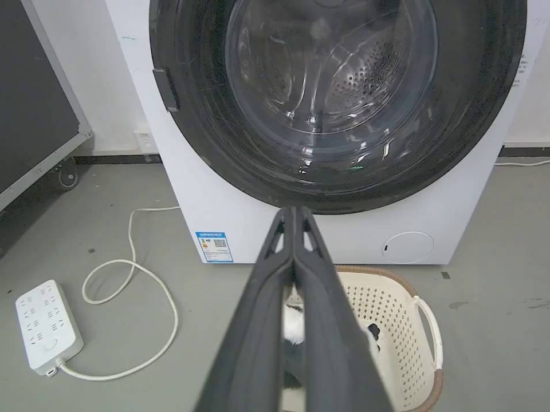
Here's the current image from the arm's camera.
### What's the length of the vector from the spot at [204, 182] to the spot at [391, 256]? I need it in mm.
449 millimeters

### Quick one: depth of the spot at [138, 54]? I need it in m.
0.419 meters

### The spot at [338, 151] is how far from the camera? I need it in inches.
19.4 inches

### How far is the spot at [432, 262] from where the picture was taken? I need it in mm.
641 millimeters

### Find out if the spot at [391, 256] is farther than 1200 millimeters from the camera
no

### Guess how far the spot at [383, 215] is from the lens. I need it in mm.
561 millimeters

